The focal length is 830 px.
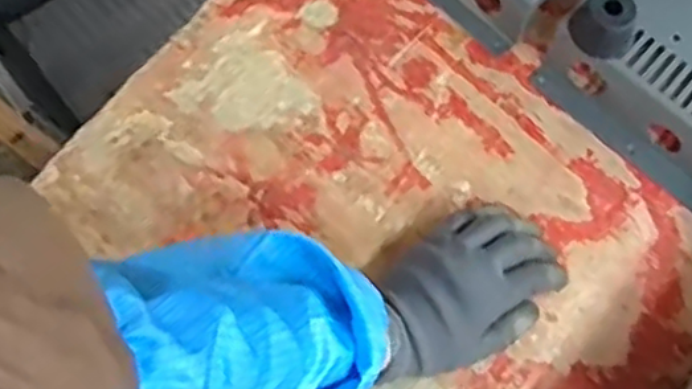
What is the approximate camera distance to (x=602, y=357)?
0.597 meters

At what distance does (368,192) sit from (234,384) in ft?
0.920

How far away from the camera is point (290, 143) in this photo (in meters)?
0.670

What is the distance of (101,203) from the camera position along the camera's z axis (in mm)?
675

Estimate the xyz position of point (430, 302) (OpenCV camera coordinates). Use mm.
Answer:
(59, 75, 571)

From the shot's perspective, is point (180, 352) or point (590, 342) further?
point (590, 342)

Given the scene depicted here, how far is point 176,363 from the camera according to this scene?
0.338 metres

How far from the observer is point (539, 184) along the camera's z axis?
635 mm

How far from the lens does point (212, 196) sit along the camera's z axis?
66.6 cm

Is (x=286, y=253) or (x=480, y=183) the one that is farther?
(x=480, y=183)

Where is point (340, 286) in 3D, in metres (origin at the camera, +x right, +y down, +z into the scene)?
(-0.002, 0.057, 0.517)

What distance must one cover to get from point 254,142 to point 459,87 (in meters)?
0.171

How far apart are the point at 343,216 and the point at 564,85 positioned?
210mm

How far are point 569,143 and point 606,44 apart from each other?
0.095 metres

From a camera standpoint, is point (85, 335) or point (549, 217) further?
point (549, 217)

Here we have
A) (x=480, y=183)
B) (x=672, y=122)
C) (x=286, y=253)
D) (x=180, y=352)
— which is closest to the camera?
(x=180, y=352)

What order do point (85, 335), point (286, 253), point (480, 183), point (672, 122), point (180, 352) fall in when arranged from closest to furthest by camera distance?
point (85, 335)
point (180, 352)
point (286, 253)
point (672, 122)
point (480, 183)

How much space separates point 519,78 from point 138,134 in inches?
12.24

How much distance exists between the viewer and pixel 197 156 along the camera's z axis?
67.8 centimetres

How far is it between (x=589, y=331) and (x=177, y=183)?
339 millimetres

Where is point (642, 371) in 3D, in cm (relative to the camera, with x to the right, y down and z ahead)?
(21.9, 13.1, 59.1)

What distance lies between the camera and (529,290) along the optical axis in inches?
23.03

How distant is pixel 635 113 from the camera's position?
633 mm
